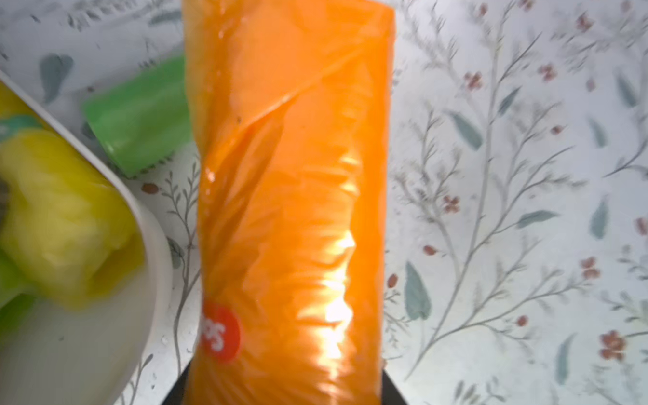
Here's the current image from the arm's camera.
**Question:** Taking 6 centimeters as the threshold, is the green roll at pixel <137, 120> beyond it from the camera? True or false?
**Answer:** true

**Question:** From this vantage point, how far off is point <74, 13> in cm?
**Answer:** 17.5 centimeters

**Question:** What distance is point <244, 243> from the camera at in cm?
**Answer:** 6.1 centimeters

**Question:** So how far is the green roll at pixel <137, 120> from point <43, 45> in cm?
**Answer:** 9.5 centimeters

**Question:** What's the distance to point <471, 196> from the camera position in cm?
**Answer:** 23.0 centimeters

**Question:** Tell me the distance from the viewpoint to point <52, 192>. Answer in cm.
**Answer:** 12.0 centimeters

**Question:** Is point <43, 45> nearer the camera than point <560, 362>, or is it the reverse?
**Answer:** point <43, 45>

